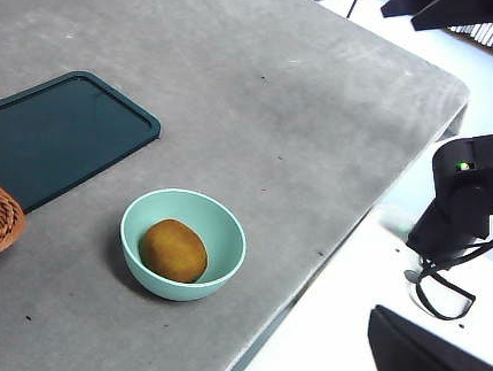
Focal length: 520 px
Query: You're trying to reach the mint-green bowl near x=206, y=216. Move left or right?
A: right B: left
Result: A
Query: Does the TCP fall short of the mint-green bowl after 0.25 m along its heading?
A: No B: Yes
Result: B
